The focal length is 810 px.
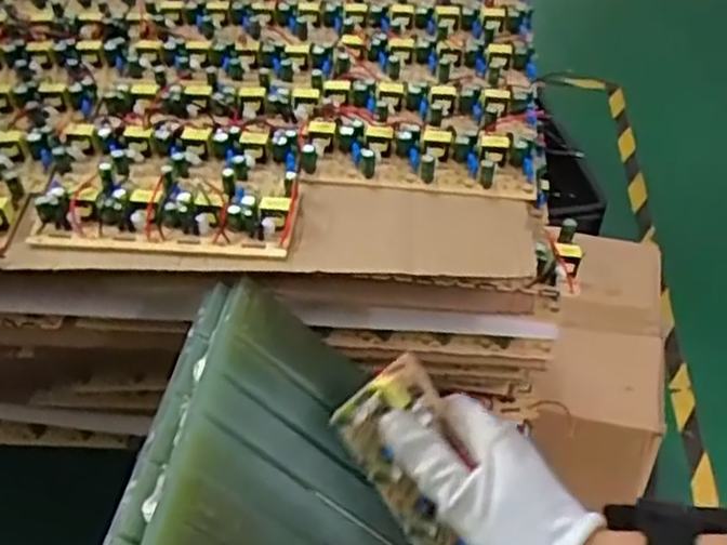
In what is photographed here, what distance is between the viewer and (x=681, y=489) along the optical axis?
1438mm

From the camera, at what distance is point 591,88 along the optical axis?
6.976 ft

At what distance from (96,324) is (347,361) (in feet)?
0.484

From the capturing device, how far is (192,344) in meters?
0.400

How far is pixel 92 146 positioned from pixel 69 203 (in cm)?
6.0

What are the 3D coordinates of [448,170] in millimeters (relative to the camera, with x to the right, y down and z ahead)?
(50, -61, 481)

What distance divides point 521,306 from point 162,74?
289 millimetres

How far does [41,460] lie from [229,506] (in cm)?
32.2

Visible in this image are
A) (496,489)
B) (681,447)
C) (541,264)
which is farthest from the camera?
(681,447)

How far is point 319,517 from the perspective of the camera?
1.306ft

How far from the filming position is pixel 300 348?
44.3 centimetres

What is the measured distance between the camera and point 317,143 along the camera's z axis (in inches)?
19.28

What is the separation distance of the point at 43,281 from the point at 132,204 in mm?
62

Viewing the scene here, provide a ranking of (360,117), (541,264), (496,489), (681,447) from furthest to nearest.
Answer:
(681,447) → (360,117) → (541,264) → (496,489)

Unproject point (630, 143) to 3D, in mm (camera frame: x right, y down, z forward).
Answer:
(679, -329, 2044)

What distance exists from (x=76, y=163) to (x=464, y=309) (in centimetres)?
24.5

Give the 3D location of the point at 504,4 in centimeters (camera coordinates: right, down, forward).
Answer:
(10.9, -20.7, 62.4)

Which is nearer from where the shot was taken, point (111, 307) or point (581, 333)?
point (111, 307)

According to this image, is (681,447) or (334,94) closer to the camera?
(334,94)

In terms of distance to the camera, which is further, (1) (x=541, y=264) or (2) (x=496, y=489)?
(1) (x=541, y=264)

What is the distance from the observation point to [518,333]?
0.459 meters

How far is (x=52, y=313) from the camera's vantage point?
0.470m

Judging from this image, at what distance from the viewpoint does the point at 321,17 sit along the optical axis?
2.002 feet
